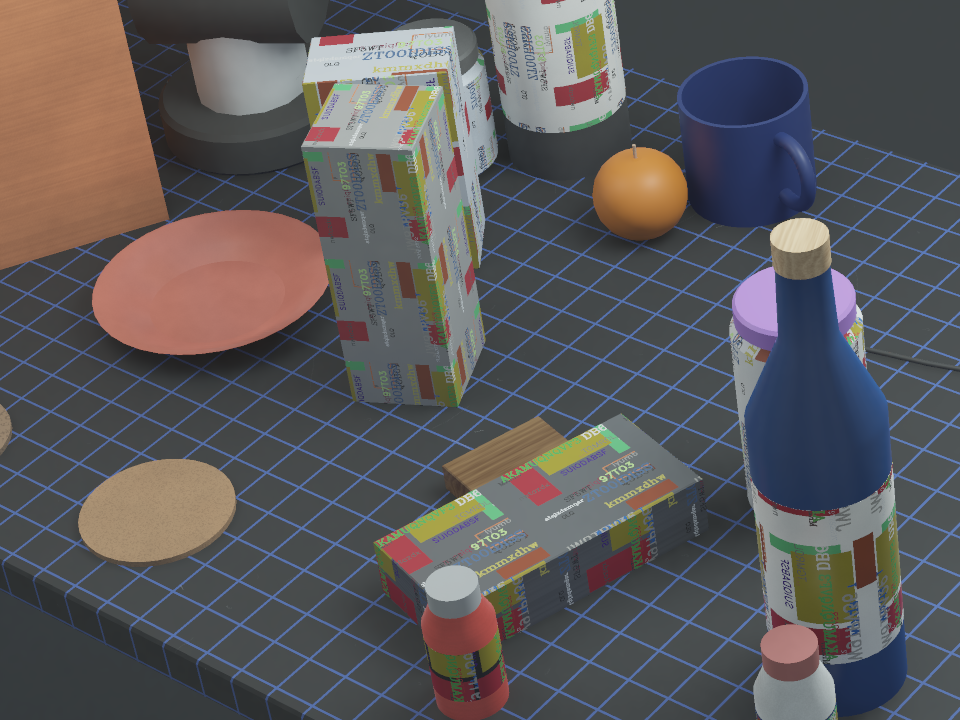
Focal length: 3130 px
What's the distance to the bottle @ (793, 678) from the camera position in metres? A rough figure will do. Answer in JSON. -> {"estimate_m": 1.6}
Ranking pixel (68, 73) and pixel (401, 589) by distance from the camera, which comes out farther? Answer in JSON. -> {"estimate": "pixel (68, 73)"}
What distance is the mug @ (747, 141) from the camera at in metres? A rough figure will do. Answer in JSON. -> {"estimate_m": 2.1}
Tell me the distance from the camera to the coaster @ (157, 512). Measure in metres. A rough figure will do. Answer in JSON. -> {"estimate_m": 2.0}
